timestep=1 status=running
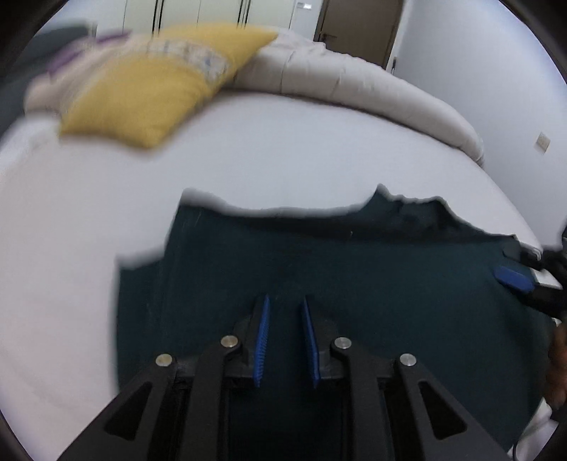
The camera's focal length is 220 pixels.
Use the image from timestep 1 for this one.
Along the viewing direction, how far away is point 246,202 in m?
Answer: Approx. 0.183m.
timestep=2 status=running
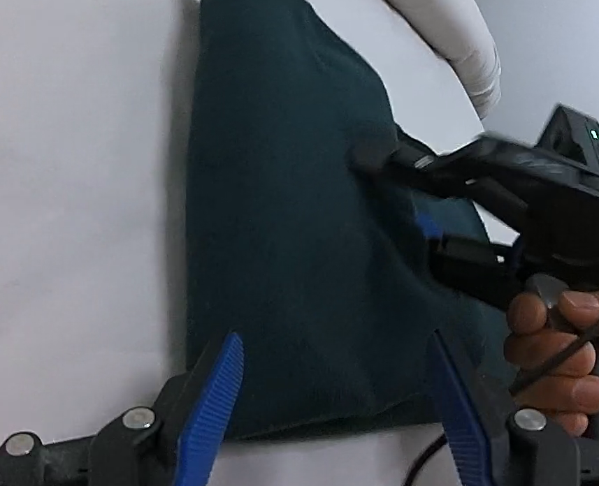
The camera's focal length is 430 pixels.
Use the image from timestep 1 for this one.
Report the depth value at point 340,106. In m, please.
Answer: Approx. 0.471m.
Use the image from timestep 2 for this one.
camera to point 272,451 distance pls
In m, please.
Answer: Approx. 0.177m.
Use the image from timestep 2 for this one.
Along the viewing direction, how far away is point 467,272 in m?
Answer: Approx. 0.237m.
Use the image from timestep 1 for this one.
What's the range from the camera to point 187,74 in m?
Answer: Approx. 0.238m.
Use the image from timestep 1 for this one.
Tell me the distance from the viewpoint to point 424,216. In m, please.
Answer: Approx. 0.196m.
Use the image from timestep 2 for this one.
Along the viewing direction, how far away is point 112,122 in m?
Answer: Approx. 0.178m.
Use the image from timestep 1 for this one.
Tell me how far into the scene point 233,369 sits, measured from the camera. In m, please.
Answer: Approx. 0.065m.
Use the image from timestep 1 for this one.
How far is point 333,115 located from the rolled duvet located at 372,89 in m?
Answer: Approx. 0.172m.
